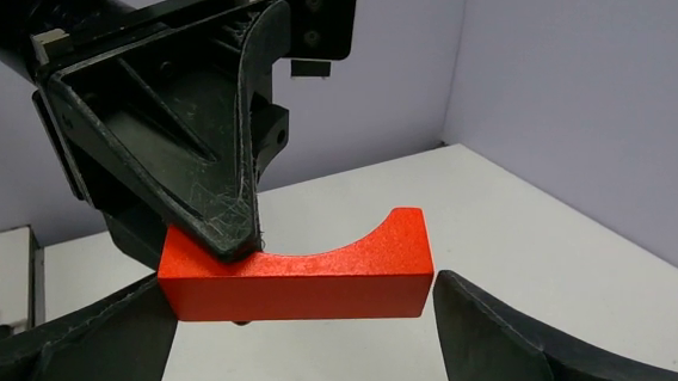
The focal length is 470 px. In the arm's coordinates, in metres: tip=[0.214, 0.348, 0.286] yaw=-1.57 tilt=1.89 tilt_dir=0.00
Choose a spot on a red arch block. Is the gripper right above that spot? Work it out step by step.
Red arch block: pixel (377, 277)
Spot straight below the gripper: below the image
Gap right in the image ≈ 0.021 m
Gap up in the image ≈ -0.015 m (as if seen from straight overhead; perspective puts the point's pixel above the landing spot)
Image right, in the arm's axes = (cos(yaw), sin(yaw)) = (cos(-1.57), sin(-1.57)) = (0.001, -1.000)
Image up, in the arm's axes = (-sin(yaw), cos(yaw)) = (1.000, 0.001)
Move = gap right · image right + gap up · image up = 0.021 · (0.001, -1.000) + (-0.015) · (1.000, 0.001) = (-0.015, -0.021) m
Goal = tip + move = (0.214, 0.348) + (-0.015, -0.021) = (0.199, 0.327) m
Length of the move = √((-0.015)² + (-0.021)²) = 0.026 m
Lined up (within 0.02 m)? 0.026 ≥ 0.02, so no
